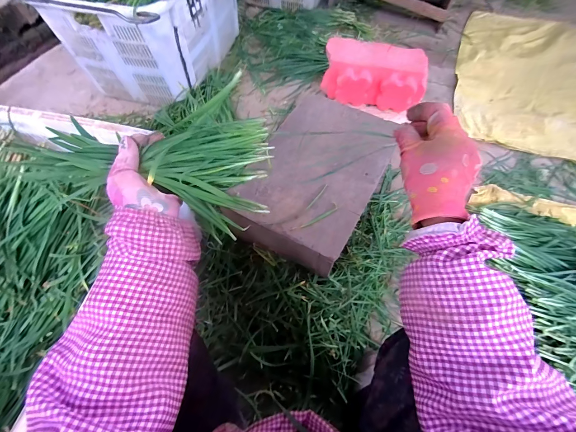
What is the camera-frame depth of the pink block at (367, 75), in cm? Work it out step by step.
Edges: (326, 70), (427, 85)
Real size across the view ≈ 36.1 cm
Size in the image = √((427 − 326)² + (85 − 70)²) = 102 px
Focal length ≈ 270 px
Distance = focal length × real size / size in the image = 270 × 36.1 / 102 = 95.6 cm
